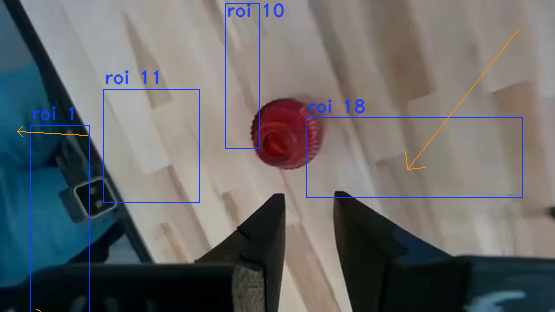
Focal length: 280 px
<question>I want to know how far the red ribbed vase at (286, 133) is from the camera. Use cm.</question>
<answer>19.8 centimetres.</answer>
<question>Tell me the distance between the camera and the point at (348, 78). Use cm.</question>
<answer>29.5 centimetres.</answer>
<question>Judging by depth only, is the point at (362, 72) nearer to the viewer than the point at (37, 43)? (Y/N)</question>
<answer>Y.</answer>
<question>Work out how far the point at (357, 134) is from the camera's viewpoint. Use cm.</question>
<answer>30.6 centimetres.</answer>
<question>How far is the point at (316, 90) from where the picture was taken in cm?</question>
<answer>30.3 centimetres.</answer>
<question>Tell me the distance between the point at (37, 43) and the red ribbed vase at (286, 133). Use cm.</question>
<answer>37.0 centimetres.</answer>
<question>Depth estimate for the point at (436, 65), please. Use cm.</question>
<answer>27.6 centimetres.</answer>
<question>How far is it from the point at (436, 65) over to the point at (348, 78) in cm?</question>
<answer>8.6 centimetres.</answer>
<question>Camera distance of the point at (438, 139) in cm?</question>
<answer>29.1 centimetres.</answer>
